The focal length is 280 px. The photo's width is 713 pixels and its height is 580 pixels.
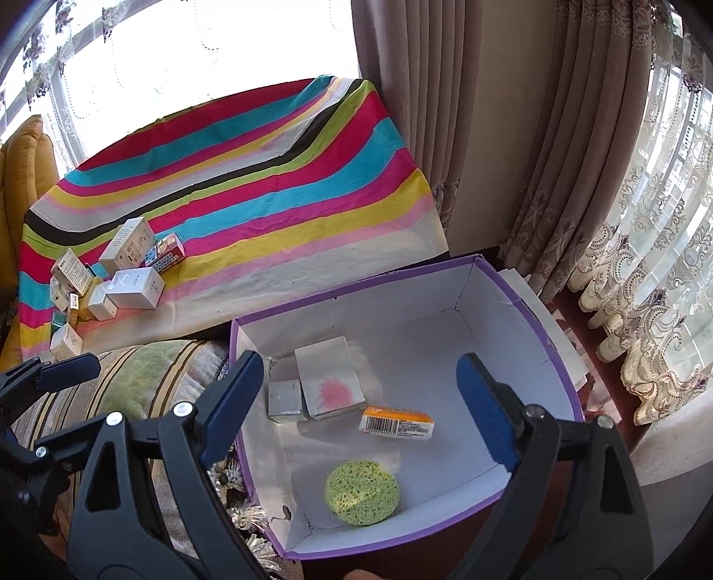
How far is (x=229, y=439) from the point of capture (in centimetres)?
7.1

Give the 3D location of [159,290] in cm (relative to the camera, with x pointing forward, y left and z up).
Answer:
(28.7, 26.2, -1.7)

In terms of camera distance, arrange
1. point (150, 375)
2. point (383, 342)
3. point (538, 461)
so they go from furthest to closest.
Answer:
point (383, 342) > point (150, 375) > point (538, 461)

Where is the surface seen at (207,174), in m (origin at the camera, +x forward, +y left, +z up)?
(0.509, 0.340, 0.229)

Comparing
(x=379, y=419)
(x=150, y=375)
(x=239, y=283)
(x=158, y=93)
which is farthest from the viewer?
(x=158, y=93)

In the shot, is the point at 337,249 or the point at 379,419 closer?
the point at 379,419

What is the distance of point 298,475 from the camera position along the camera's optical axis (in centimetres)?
24.9

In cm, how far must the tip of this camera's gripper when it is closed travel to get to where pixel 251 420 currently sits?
17.3

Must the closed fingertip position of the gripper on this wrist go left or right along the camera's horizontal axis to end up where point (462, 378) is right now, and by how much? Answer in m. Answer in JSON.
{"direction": "right", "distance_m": 0.046}

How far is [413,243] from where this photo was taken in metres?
0.34

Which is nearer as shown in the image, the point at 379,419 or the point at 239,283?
the point at 379,419

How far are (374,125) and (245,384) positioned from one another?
420 millimetres

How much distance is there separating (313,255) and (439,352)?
8.15 inches

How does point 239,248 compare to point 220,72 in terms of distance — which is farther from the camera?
point 220,72

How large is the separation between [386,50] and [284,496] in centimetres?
64.9

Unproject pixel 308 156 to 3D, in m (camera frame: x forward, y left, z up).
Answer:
(0.487, 0.102, 0.233)

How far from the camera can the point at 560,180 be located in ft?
2.04

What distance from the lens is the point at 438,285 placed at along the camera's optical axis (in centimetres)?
33.3

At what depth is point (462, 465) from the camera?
0.825 ft

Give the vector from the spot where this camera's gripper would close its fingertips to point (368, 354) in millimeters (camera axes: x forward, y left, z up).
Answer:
(221, -9, -63)

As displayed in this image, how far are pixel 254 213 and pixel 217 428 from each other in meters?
0.37

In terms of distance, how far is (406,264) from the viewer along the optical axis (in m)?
0.32

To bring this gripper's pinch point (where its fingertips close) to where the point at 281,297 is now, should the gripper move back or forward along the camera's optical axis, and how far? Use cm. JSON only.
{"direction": "forward", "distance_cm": 15.7}

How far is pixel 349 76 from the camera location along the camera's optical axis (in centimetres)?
62.3

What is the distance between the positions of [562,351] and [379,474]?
31.3cm

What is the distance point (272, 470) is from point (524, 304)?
1.042ft

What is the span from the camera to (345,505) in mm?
217
